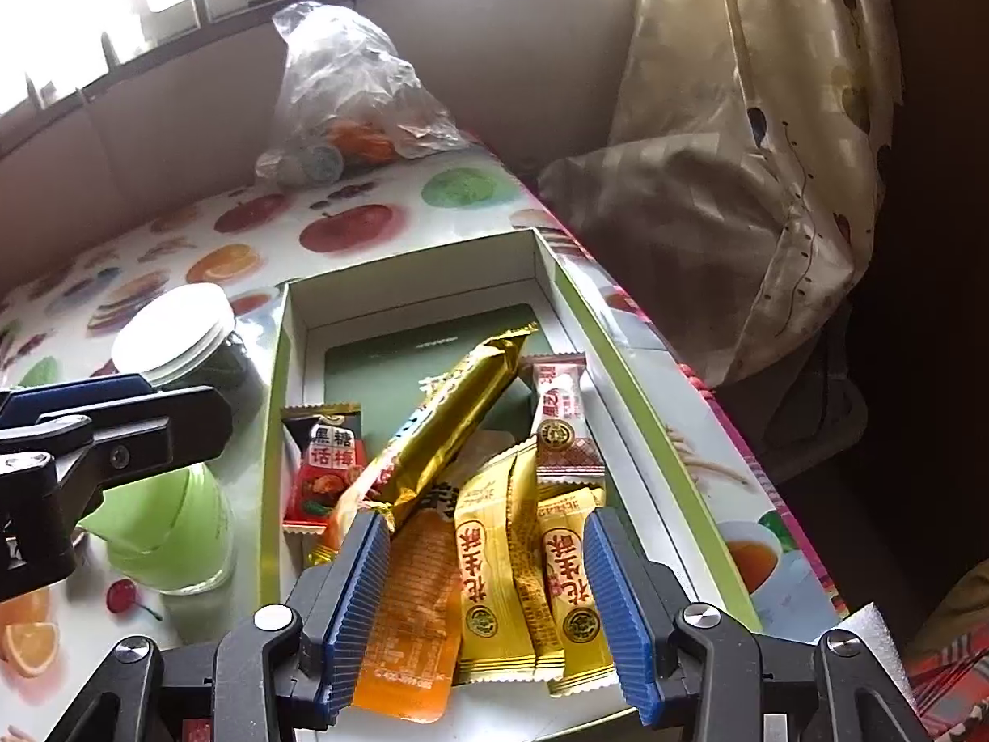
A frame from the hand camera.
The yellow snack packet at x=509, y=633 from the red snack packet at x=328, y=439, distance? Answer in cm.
11.0 cm
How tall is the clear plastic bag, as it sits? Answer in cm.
18.0 cm
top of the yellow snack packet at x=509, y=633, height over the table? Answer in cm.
3.2 cm
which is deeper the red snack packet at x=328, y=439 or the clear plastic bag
the clear plastic bag
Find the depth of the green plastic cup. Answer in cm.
15.0 cm
